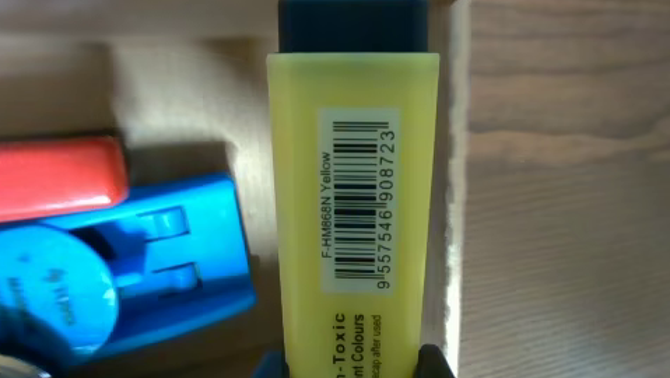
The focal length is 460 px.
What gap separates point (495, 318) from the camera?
246 millimetres

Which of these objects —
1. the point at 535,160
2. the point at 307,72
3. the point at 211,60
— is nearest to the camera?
the point at 307,72

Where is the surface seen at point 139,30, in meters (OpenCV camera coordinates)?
(-0.065, -0.052, 0.153)

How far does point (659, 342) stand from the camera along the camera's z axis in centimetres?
30.6

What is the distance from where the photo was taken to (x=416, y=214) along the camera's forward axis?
6.8 centimetres

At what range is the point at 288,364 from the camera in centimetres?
7.7

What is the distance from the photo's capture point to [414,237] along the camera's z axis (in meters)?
0.068

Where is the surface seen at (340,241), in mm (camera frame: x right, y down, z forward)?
(1, 8, 69)

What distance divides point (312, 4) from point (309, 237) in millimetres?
34

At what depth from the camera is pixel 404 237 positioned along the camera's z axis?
6.8cm

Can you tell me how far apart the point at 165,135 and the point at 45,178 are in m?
0.052

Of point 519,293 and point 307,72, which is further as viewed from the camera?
point 519,293

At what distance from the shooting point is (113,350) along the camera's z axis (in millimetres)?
153

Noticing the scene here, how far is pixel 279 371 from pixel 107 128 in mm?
120

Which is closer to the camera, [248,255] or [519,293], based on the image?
[248,255]

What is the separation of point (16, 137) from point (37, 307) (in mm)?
56

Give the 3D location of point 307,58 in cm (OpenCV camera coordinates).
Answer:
(-0.4, -1.8, 6.4)

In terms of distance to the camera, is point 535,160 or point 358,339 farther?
point 535,160

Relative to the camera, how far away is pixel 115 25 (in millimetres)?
147

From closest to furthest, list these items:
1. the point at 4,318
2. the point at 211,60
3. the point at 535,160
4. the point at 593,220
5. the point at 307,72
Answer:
1. the point at 307,72
2. the point at 4,318
3. the point at 211,60
4. the point at 535,160
5. the point at 593,220

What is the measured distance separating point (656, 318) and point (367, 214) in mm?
326

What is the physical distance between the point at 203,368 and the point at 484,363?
6.10 inches

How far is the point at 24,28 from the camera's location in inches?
5.60
